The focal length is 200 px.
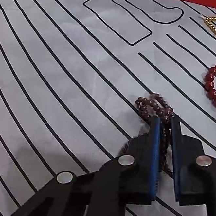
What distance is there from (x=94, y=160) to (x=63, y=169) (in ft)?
0.072

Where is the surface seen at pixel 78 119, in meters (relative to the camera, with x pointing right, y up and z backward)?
(-0.021, -0.009, -0.142)

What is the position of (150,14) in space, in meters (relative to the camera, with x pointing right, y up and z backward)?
(0.040, 0.093, -0.181)

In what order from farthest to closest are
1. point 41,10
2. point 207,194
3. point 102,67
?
point 41,10
point 102,67
point 207,194

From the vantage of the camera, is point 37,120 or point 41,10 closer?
point 37,120

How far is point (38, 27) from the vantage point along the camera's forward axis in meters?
0.175

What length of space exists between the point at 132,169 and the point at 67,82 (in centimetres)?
9.5

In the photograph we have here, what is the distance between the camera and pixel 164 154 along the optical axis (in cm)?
12.7

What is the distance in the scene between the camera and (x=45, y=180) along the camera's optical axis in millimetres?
126

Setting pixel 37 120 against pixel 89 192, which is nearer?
pixel 89 192

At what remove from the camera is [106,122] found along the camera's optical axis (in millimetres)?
142

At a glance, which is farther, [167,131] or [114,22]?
[114,22]

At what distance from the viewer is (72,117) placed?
0.469ft

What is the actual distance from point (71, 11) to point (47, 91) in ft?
0.288

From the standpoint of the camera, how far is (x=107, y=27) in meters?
0.174

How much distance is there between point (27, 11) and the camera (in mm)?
183

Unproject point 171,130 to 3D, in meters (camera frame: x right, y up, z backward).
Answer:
(0.034, -0.013, -0.105)

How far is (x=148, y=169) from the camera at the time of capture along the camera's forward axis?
80 mm

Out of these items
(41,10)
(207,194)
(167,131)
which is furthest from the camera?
(41,10)

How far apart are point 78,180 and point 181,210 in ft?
0.246

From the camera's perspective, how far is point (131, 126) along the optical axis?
140mm

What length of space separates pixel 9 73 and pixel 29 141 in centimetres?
6.1

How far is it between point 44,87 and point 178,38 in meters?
0.127
